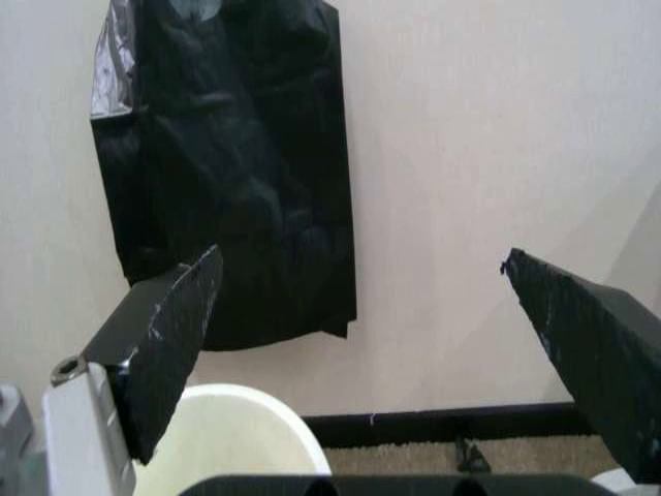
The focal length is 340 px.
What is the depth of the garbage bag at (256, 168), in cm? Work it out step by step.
Actual size ≈ 29.2 cm
Edges: (102, 179), (348, 162)
Apparent size = √((348 - 102)² + (179 - 162)²) = 247 px
Depth = focal length · actual size / apparent size = 340 · 29.2 / 247 = 40.2 cm
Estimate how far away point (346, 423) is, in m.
0.597
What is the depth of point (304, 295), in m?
0.466
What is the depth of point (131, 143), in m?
0.392
